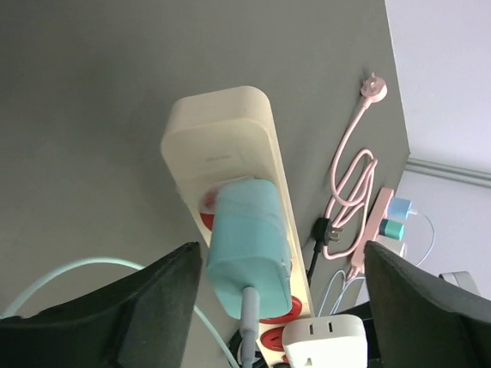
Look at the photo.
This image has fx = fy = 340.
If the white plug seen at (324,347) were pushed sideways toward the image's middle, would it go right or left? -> left
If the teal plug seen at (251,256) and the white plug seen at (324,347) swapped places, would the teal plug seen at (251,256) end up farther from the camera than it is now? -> yes
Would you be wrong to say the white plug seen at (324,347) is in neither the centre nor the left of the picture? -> no
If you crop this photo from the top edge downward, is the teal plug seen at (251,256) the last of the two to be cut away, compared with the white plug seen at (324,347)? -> no
